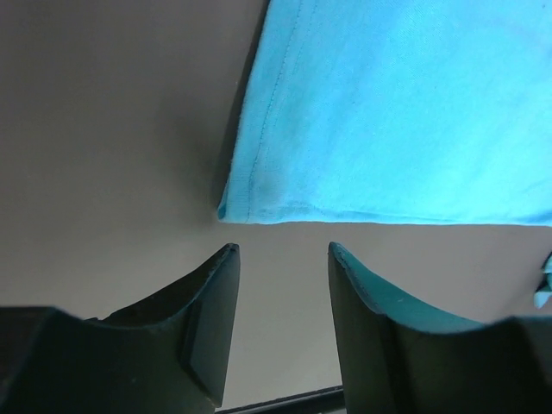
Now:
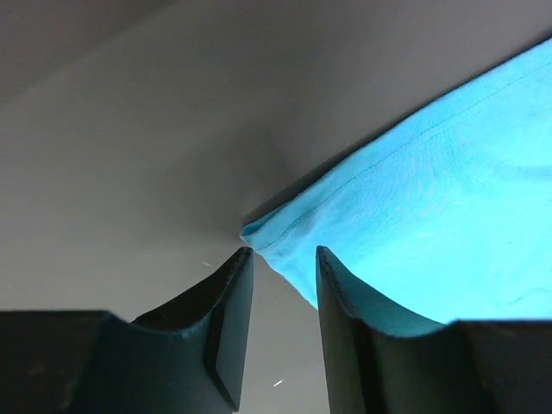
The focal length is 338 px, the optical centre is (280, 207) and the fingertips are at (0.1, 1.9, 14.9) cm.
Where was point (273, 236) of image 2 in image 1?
[244, 202]
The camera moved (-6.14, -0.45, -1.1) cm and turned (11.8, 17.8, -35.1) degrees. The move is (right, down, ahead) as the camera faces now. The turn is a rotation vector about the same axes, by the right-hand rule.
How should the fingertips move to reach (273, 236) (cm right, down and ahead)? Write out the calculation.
Same point in image 1: (244, 202)
Lens distortion: small
Corrected for the turn = (244, 202) rotated by (-11.8, -17.8, 35.1) degrees = (125, 215)
Shift in x = 125 − 273 = -148 px
Pixels from centre = 125 − 280 = -155 px
Depth = (focal length × move right − pixels from centre × move ahead) ÷ shift = (338 × (-6.14) − (-155) × (-1.1)) ÷ (-148) = (-2075.32 − 170.5) ÷ (-148) = -2245.82 ÷ (-148) = 15.2 cm
Right of the camera = (x − centre x) × depth ÷ focal length = (273 − 280) × 15.2 ÷ 338 = -0.3 cm
Down from the camera = (y − centre y) × depth ÷ focal length = (236 − 207) × 15.2 ÷ 338 = 1.3 cm
From the fingertips = (right, down, depth) − fingertips = (-0.3, 1.3, 15.2) − (0.1, 1.9, 14.9) = (-0.4, -0.6, 0.3) cm
Is that point where the fingertips would close? maybe
